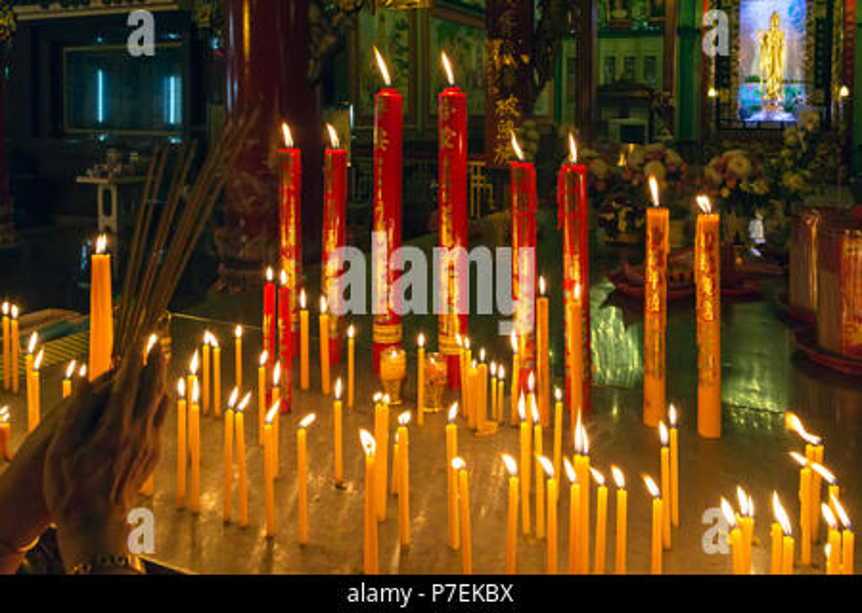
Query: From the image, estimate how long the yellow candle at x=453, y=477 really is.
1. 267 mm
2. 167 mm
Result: 2.
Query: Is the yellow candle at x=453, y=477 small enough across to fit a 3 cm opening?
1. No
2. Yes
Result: 2.
